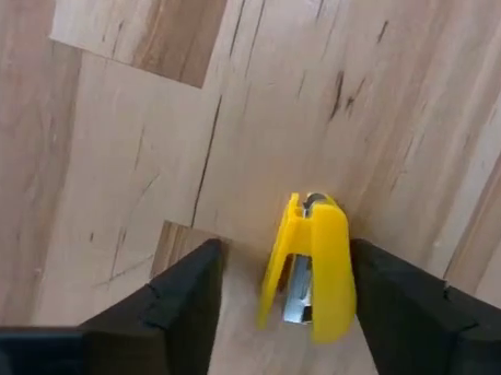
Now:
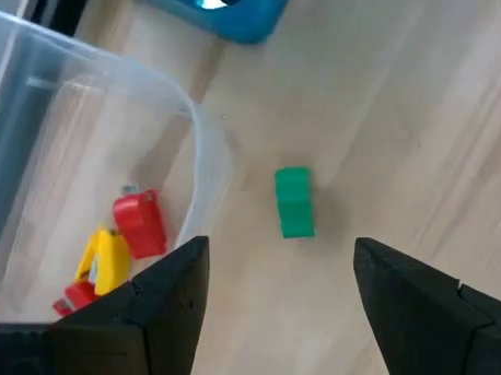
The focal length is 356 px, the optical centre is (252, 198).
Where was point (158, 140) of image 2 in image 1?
out of view
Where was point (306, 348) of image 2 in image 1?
out of view
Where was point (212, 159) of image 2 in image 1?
out of view
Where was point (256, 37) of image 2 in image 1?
out of view
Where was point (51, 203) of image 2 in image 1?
out of view
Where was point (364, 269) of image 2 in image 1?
on the gripper
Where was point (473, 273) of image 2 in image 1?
out of view
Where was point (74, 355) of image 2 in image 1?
on the gripper
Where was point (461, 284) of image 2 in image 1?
on the gripper
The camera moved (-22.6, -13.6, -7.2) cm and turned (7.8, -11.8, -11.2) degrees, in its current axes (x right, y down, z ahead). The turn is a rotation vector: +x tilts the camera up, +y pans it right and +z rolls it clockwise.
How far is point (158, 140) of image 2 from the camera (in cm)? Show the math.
Same point in image 1: out of view, so can't triangulate
Depth ≈ 21.4 cm
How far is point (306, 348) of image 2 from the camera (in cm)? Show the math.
Same point in image 1: out of view, so can't triangulate
Depth ≈ 20.7 cm
